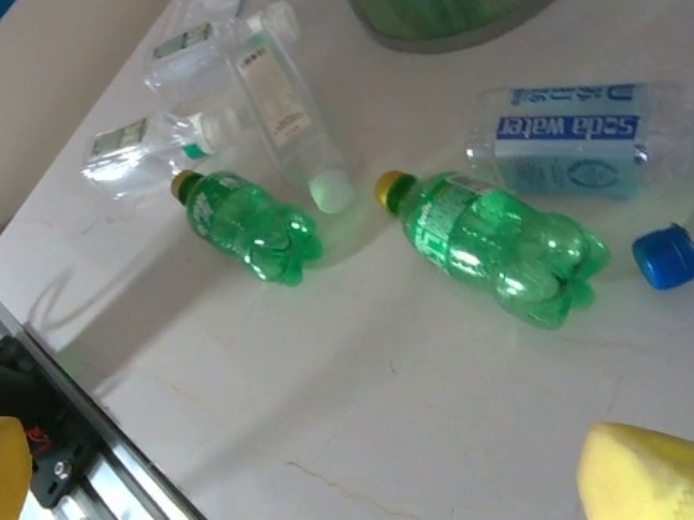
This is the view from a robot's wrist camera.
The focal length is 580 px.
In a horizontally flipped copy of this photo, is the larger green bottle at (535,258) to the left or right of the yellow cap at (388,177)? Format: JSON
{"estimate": "left"}
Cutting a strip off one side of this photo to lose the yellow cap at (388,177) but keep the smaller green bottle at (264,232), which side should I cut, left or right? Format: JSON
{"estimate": "right"}
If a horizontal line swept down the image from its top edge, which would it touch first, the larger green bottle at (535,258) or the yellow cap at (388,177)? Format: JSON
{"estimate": "the yellow cap"}
